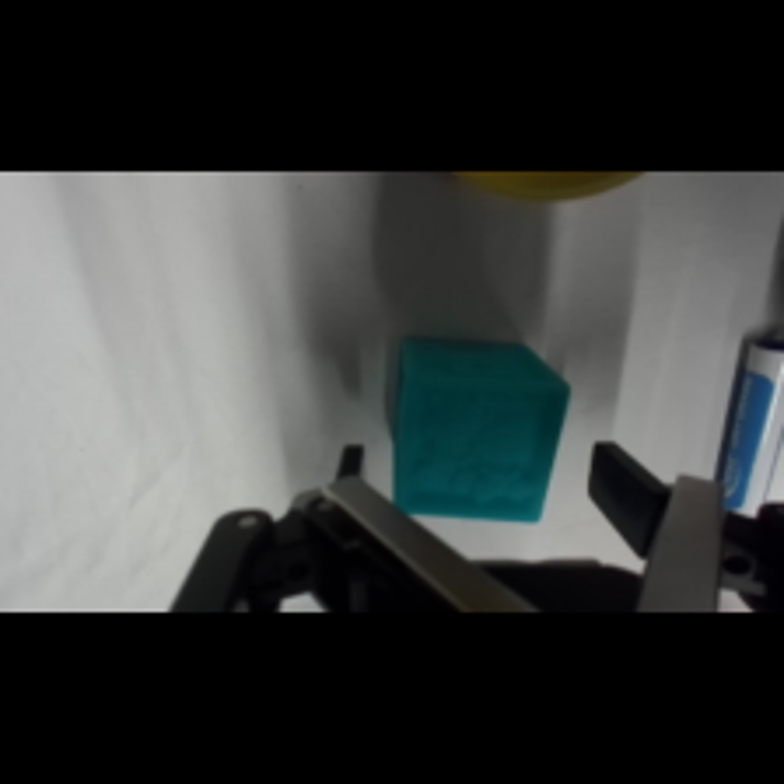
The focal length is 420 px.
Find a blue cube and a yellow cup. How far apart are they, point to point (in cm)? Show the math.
Blue cube: at (477, 428), depth ≈ 14.7 cm
Yellow cup: at (537, 190), depth ≈ 9.4 cm
Difference across the image ≈ 5.7 cm
Depth difference = 14.7 − 9.4 = 5.3 cm
Distance = √(difference across the image² + depth difference²) = √(5.7² + 5.3²) = 7.8 cm
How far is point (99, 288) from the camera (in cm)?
17.5
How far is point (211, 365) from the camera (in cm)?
18.7
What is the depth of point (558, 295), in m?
0.178
